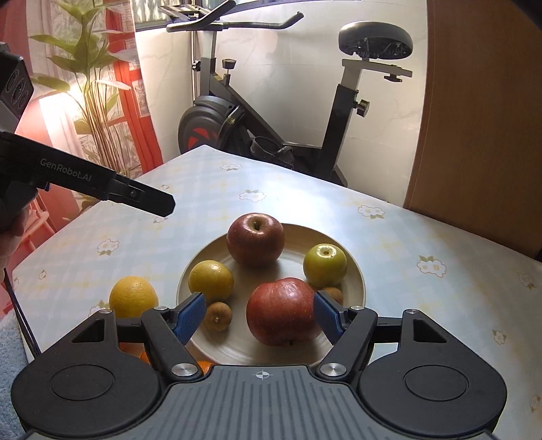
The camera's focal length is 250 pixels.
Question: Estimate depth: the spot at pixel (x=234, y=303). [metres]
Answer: 0.269

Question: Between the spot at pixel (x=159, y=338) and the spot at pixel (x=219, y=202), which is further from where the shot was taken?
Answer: spot at pixel (x=219, y=202)

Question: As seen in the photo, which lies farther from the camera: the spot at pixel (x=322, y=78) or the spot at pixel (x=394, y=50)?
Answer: spot at pixel (x=322, y=78)

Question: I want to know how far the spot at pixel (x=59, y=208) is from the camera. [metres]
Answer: 0.644

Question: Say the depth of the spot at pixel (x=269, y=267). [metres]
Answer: 0.304

